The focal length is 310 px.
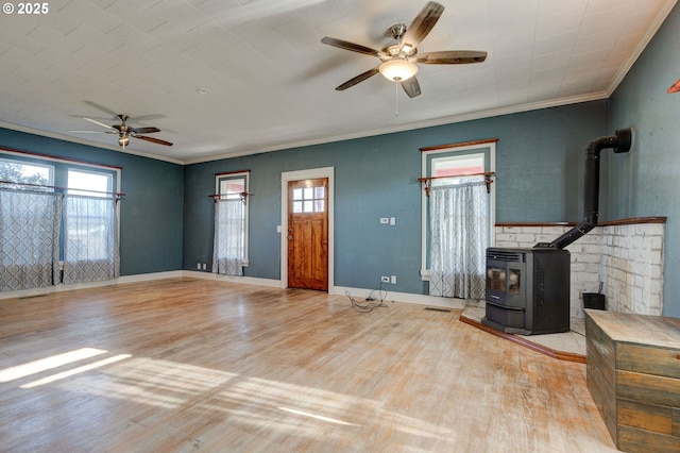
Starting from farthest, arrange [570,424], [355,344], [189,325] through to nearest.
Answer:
1. [189,325]
2. [355,344]
3. [570,424]

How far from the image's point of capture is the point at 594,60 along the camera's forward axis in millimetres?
3127

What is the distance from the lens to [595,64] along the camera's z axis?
3207mm

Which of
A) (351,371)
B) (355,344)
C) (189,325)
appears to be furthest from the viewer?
(189,325)

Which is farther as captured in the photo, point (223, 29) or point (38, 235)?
point (38, 235)

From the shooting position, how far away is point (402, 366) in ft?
8.57

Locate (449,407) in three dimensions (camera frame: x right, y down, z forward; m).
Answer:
(0.71, 1.16, 1.98)

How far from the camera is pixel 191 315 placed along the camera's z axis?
4199 mm

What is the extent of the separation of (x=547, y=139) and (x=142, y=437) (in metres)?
5.13

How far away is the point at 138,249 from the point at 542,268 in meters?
7.52

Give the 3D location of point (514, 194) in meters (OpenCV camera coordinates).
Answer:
(2.44, -0.45, 4.30)

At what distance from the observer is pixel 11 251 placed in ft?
16.5

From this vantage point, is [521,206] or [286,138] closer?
[521,206]

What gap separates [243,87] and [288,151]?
2576 mm

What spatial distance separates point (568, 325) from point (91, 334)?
5.15m

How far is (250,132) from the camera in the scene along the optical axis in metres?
5.52

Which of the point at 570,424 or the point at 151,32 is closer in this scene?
the point at 570,424

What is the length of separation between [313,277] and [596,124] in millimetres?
4837

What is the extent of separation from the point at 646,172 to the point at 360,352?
9.89 feet

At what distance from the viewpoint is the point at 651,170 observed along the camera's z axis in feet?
8.61

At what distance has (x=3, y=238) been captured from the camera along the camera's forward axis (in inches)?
195

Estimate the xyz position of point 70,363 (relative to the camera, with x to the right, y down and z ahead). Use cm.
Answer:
(-231, 117, 264)

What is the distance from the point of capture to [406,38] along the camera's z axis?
235 cm
